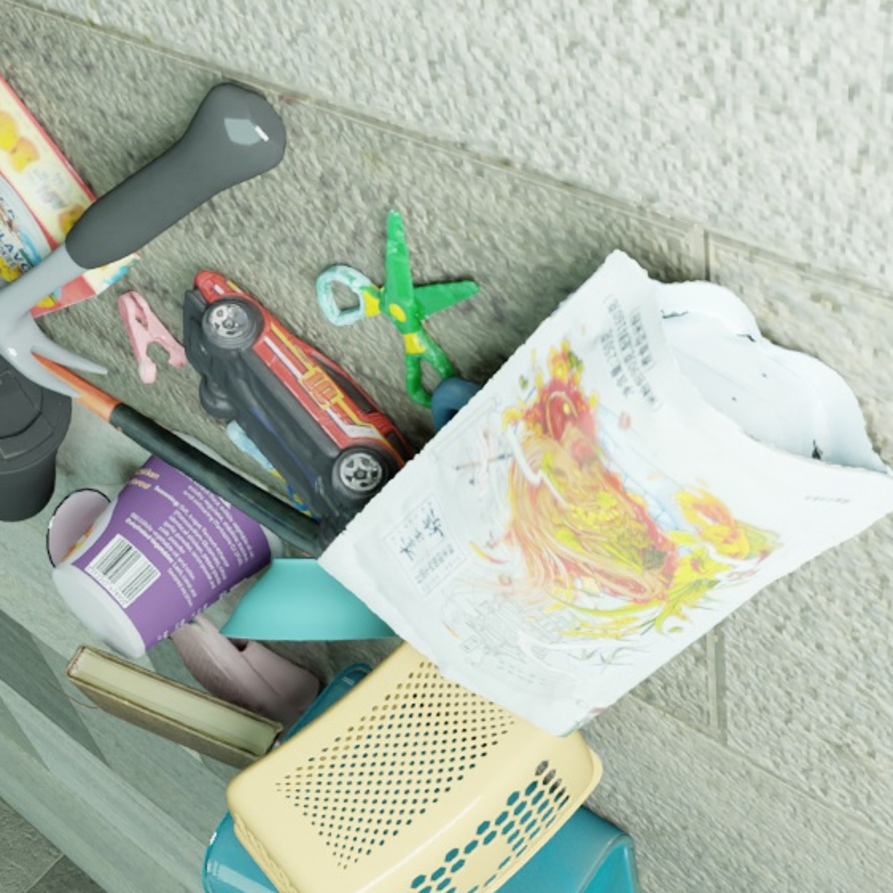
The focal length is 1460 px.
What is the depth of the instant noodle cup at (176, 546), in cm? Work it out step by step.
Opposite edges: (69, 609), (220, 496)
Real span parallel to the image plane ≈ 12.8 cm
Apparent span = √((220 − 69)² + (609 − 496)²) = 189 px
Depth = focal length × real span ÷ apparent span = 1460 × 12.8 ÷ 189 = 98.9 cm
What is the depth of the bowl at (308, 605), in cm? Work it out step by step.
Opposite edges: (221, 628), (392, 630)
Real span parallel to the image plane ≈ 10.6 cm
Apparent span = √((392 − 221)² + (630 − 628)²) = 171 px
Depth = focal length × real span ÷ apparent span = 1460 × 10.6 ÷ 171 = 90.5 cm
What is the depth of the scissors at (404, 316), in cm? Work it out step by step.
Opposite edges: (336, 264), (455, 377)
Real span parallel to the image plane ≈ 7.5 cm
Apparent span = √((455 − 336)² + (377 − 264)²) = 164 px
Depth = focal length × real span ÷ apparent span = 1460 × 7.5 ÷ 164 = 66.8 cm
